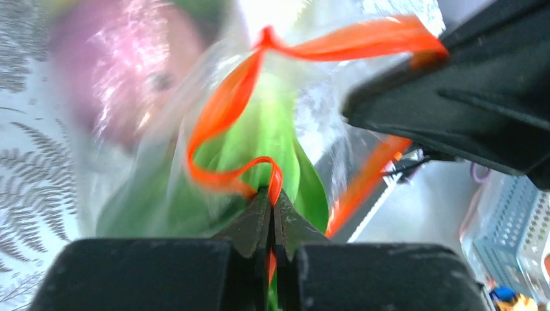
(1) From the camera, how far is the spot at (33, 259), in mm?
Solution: Somewhere near 238 millimetres.
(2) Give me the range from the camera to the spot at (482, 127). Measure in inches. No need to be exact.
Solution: It's roughly 5 inches from the lens.
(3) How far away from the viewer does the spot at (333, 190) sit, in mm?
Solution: It's 412 millimetres away.
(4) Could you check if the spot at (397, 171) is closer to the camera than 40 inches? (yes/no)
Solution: yes
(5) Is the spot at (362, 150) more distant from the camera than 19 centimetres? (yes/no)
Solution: yes
